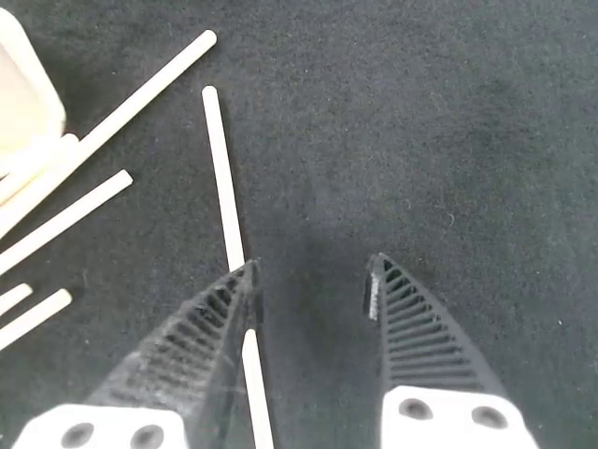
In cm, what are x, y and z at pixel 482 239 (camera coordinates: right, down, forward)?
(7.5, 0.9, 16.9)

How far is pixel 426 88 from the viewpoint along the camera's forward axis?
18.0 centimetres

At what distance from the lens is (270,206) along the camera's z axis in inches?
6.56

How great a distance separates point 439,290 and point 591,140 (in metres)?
0.094

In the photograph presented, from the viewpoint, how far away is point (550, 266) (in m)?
0.169

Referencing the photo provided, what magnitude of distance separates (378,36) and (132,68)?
0.342 feet

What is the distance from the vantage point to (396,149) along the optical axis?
174mm

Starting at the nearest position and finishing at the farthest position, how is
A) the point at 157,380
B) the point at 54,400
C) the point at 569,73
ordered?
1. the point at 157,380
2. the point at 54,400
3. the point at 569,73

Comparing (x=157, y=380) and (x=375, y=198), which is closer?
(x=157, y=380)

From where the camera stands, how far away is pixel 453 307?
0.164m

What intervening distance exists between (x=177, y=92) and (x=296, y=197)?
0.065 metres

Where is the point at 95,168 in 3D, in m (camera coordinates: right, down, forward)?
(-0.076, -0.019, 0.165)

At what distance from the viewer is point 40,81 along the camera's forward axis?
168 mm

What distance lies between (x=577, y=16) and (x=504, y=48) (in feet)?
0.135

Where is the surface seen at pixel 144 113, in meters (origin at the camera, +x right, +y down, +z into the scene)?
(-0.060, -0.041, 0.170)

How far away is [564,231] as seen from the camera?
0.564 feet

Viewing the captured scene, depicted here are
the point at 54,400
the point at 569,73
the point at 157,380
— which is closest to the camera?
the point at 157,380

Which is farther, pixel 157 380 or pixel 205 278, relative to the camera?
pixel 205 278

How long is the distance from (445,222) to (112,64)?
0.149 m

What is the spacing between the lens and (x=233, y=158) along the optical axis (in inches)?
6.67

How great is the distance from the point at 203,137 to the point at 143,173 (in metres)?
0.027

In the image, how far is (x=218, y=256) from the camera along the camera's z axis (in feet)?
0.529
